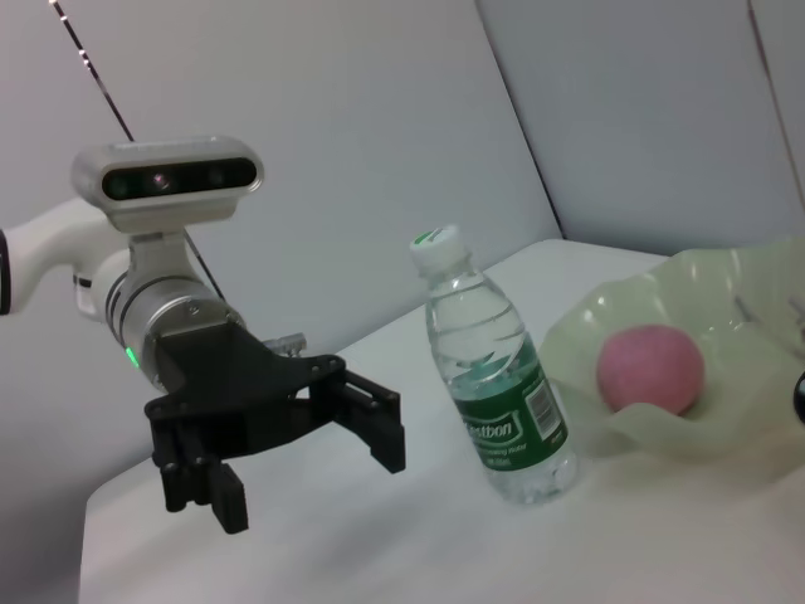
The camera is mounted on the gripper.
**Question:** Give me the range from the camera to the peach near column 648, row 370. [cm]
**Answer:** 47.0

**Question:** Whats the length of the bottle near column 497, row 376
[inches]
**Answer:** 7.2

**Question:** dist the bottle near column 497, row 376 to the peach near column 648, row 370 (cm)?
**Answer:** 9.9

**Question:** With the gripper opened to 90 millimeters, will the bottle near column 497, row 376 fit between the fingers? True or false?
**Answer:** True.

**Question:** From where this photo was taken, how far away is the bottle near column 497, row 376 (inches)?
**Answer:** 17.5

